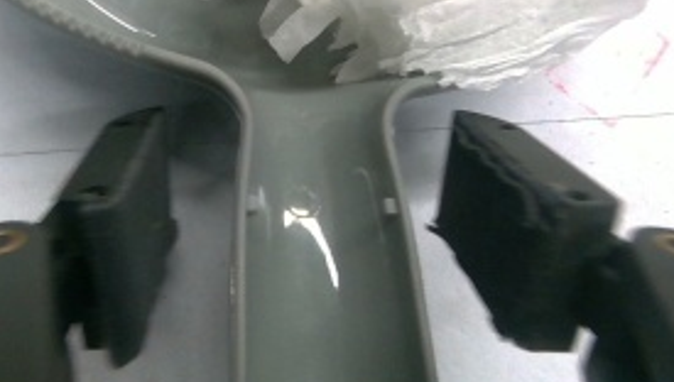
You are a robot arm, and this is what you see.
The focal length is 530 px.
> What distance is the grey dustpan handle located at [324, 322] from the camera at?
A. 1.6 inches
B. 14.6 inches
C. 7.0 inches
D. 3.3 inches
D. 3.3 inches
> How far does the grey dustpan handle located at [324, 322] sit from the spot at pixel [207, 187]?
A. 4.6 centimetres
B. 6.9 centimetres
A. 4.6 centimetres
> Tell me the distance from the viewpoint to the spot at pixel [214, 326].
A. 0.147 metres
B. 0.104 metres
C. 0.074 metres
B. 0.104 metres
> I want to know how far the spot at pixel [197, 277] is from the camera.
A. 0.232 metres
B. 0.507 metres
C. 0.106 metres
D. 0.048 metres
C. 0.106 metres
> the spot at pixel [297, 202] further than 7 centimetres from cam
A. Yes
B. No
A. Yes
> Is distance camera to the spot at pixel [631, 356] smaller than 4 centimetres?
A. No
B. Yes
A. No
